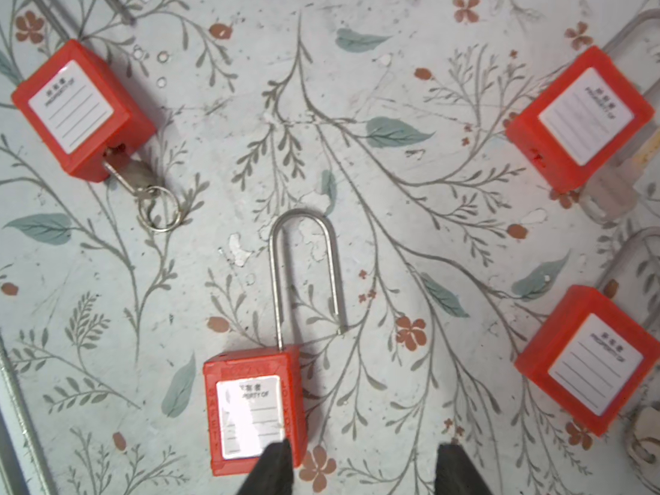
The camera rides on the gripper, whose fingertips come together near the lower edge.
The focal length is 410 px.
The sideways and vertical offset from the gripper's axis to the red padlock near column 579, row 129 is 0.09 m right and 0.05 m up.
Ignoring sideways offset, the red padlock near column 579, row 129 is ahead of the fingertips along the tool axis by 0.11 m.
